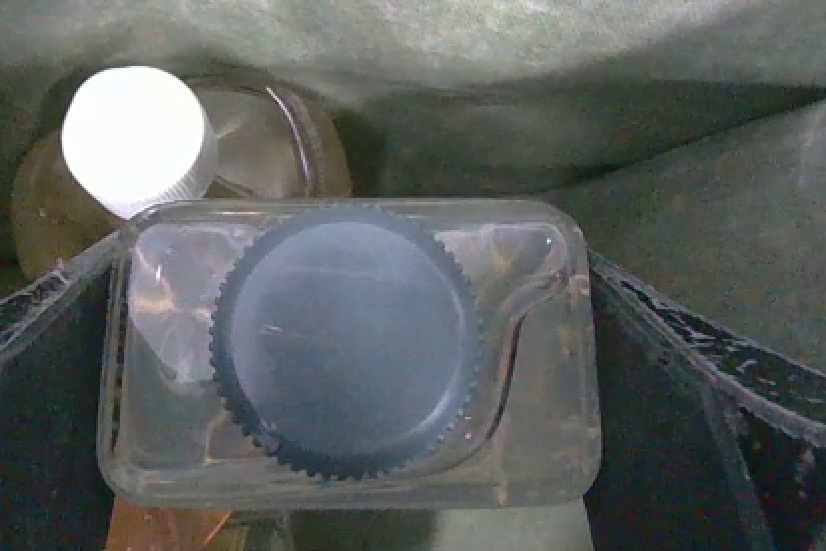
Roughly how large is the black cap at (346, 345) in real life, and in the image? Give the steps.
Physical size ≈ 3.2 cm
Endpoints: (313, 210), (378, 471)
Apparent size = sqrt((378 - 313)^2 + (471 - 210)^2) = 269 px
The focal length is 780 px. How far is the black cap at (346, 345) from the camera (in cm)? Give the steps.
Depth = focal length * physical size / apparent size = 780 * 3.2 / 269 = 9.3 cm
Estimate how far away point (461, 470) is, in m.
0.108
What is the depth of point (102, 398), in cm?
11.2
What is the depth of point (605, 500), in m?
0.112
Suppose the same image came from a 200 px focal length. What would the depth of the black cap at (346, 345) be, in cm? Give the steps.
Depth = focal length * physical size / apparent size = 200 * 3.2 / 269 = 2.4 cm
